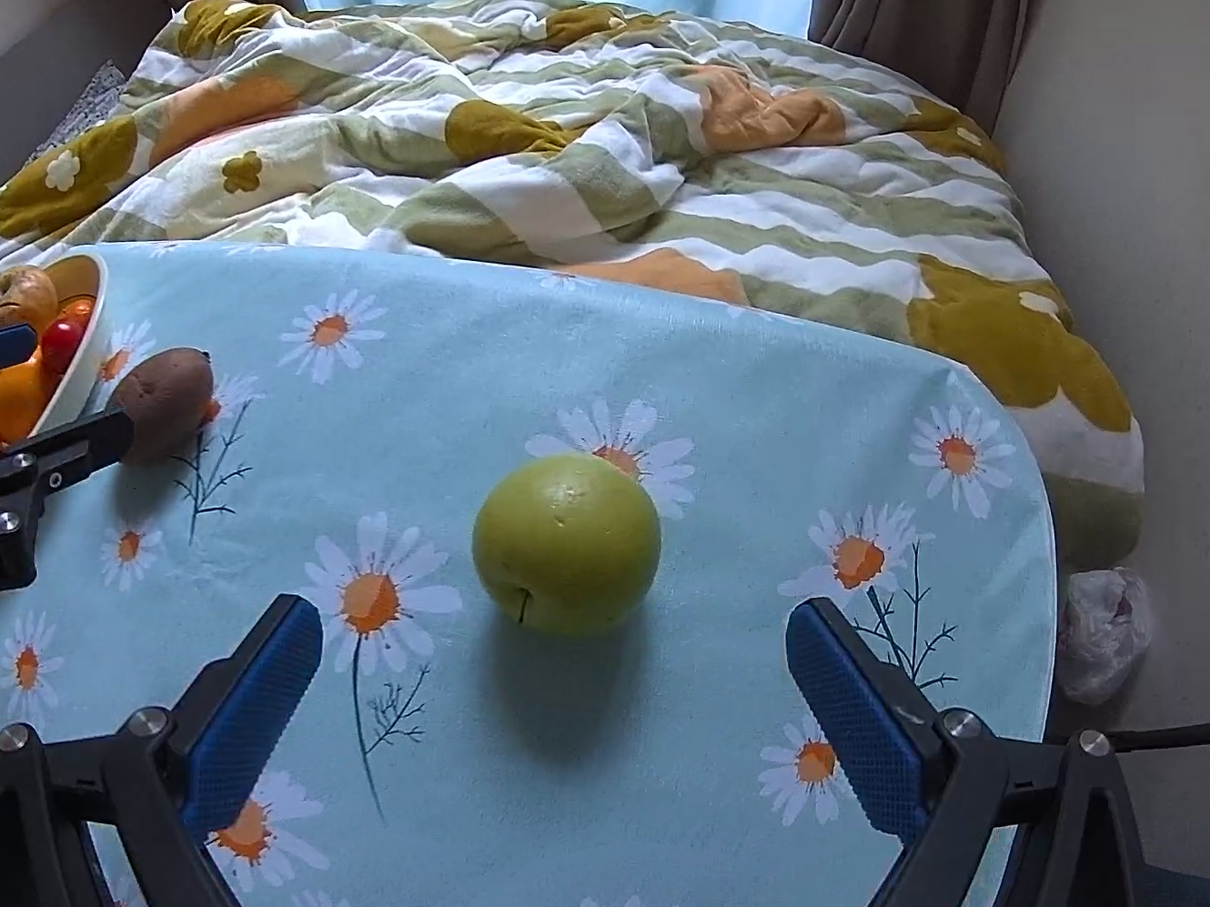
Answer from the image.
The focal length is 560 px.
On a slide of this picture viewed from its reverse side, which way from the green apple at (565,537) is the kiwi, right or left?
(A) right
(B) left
(A) right
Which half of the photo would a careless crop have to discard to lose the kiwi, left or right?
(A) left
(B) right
(A) left
